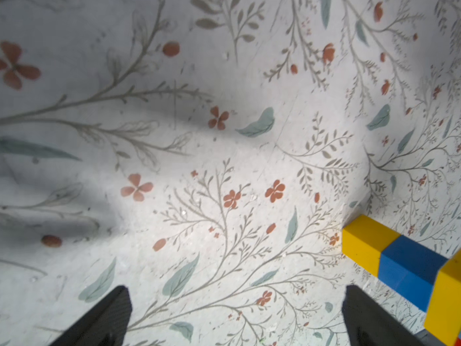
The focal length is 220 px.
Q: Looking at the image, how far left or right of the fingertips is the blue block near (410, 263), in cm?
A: Right by 14.2 cm
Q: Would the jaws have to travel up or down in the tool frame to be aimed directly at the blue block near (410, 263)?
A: Down
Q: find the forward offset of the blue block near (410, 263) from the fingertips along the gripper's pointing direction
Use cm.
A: 6.5 cm
